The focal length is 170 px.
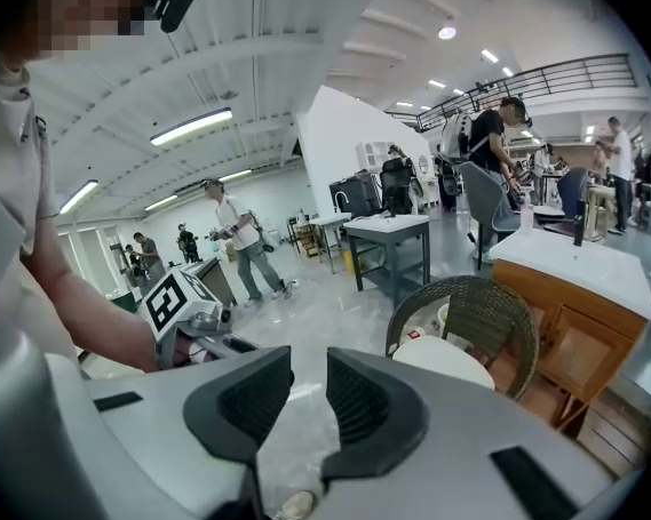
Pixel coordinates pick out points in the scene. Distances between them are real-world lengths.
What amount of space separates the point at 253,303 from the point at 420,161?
18.675 feet

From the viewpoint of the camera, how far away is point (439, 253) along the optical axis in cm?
204.7

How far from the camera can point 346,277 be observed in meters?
2.389

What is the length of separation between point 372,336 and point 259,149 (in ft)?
16.659

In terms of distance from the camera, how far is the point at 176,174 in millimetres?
3340

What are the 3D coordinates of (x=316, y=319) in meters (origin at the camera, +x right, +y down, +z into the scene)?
(-0.087, 0.591, 1.656)

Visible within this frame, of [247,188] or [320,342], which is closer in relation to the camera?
[320,342]

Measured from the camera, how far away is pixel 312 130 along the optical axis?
2.910m

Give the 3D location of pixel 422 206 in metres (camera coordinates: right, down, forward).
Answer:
(2.763, -1.527, 4.510)

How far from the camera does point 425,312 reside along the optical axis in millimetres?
1347

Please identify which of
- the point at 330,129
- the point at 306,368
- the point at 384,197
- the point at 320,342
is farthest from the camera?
the point at 330,129

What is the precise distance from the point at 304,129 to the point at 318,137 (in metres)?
0.354

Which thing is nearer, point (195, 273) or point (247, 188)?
point (195, 273)

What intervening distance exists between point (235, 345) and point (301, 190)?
578.8 cm

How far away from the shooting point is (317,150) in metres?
3.003

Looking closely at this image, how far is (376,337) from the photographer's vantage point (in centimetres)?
125.7

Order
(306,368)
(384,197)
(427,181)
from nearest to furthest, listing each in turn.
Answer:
1. (306,368)
2. (384,197)
3. (427,181)

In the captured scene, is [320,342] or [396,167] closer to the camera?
[320,342]

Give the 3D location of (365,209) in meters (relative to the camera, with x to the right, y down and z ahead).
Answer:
(0.660, -0.826, 2.767)

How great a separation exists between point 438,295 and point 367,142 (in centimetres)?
439.7

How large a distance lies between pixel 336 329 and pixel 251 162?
17.019ft

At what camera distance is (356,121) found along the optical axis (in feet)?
11.984

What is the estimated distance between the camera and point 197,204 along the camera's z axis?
171.63 inches
